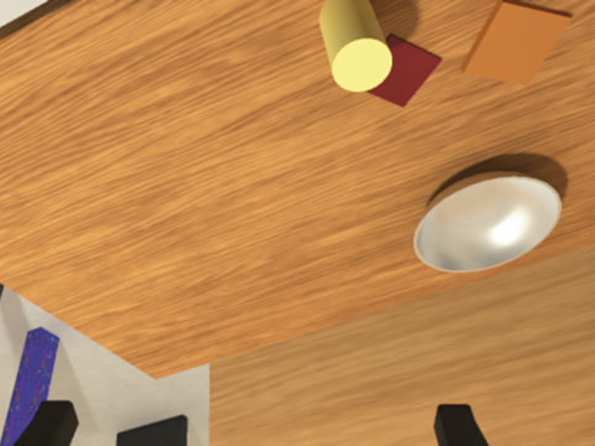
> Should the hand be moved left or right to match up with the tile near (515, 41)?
Right
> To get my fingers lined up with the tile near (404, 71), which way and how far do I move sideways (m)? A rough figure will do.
0.10 metres right
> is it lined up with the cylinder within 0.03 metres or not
No
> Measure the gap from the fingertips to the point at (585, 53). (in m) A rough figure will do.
0.45 metres
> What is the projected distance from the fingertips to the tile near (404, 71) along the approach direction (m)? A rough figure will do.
0.35 metres
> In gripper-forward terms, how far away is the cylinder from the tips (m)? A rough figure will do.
0.27 metres
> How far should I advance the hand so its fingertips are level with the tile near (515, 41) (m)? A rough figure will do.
0.35 metres
